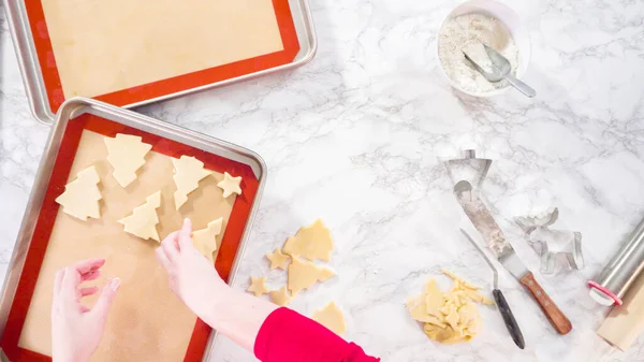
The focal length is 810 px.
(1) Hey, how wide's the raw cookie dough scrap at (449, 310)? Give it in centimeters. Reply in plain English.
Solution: The width across the raw cookie dough scrap at (449, 310) works out to 13.9 centimeters.
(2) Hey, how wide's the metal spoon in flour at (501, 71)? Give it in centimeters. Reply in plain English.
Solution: The width across the metal spoon in flour at (501, 71) works out to 4.2 centimeters.
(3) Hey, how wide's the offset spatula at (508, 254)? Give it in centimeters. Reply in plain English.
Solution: The width across the offset spatula at (508, 254) works out to 3.0 centimeters.
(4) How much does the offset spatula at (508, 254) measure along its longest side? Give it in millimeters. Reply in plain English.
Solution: Taking its longest dimension, the offset spatula at (508, 254) measures about 302 millimeters.
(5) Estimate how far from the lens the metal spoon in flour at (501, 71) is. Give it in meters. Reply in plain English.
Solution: The metal spoon in flour at (501, 71) has a depth from the camera of 1.286 meters.
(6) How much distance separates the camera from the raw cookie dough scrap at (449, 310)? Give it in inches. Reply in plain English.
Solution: The raw cookie dough scrap at (449, 310) appears at a camera distance of 50.9 inches.
